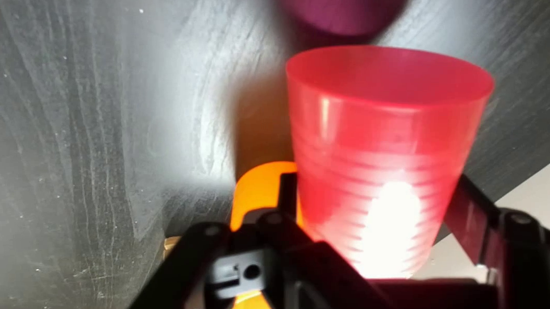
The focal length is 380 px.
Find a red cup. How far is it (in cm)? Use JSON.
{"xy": [386, 103], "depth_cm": 10.9}
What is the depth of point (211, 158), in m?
0.236
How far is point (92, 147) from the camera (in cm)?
21.3
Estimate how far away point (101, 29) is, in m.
0.159
